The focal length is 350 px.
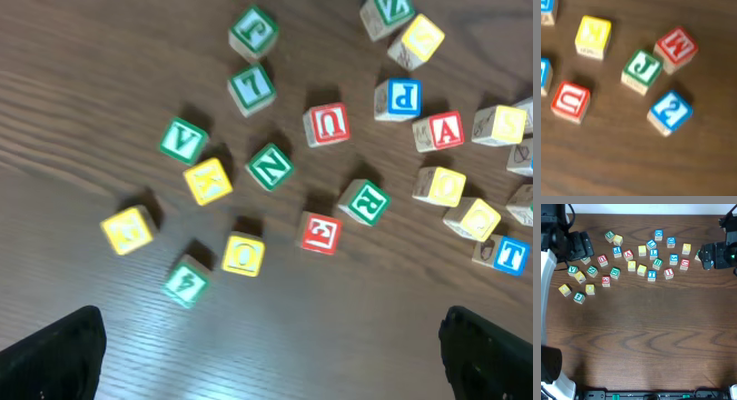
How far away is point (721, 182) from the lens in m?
0.360

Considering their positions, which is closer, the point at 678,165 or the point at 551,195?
the point at 551,195

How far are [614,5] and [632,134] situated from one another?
0.145m

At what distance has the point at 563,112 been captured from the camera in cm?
33.1

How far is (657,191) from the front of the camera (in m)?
0.351

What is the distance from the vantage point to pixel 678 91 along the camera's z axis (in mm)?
379

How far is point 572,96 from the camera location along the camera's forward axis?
1.098 ft

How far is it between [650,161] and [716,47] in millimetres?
138

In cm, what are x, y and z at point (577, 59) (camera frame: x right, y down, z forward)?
(-6.6, -4.2, 37.7)

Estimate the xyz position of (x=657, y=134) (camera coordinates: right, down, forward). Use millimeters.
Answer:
(17, 37, 365)

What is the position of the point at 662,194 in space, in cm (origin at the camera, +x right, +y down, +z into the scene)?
(2.2, 9.5, 35.1)

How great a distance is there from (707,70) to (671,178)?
0.389 ft

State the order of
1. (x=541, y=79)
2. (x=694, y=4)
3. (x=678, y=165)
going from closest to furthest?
(x=541, y=79) → (x=678, y=165) → (x=694, y=4)

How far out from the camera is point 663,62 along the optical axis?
1.207 ft

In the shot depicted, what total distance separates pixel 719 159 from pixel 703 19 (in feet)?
0.487

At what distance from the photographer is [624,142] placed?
0.359m

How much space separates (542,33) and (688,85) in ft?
0.545

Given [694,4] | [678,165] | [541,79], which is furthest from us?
[694,4]

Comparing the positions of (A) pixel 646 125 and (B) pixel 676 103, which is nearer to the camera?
(B) pixel 676 103

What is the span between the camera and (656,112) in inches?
13.40

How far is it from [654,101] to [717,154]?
0.081 metres

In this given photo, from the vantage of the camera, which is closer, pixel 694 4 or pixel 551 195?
pixel 551 195

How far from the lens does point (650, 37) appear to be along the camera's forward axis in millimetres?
391
